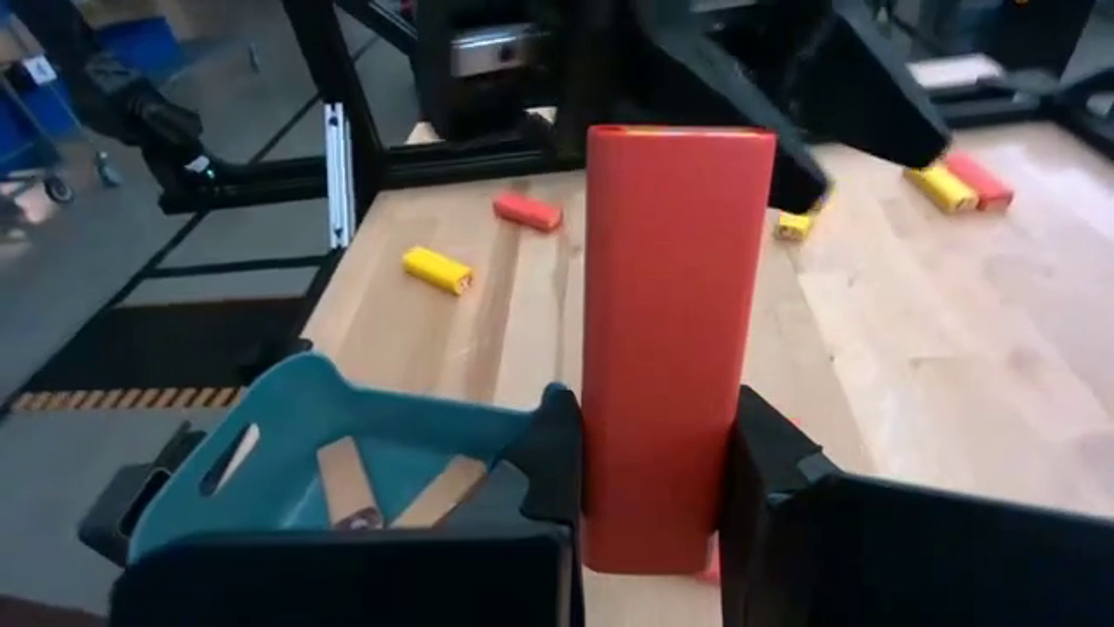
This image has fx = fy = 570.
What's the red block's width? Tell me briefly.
2.4 centimeters
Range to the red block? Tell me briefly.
8.4 centimeters.
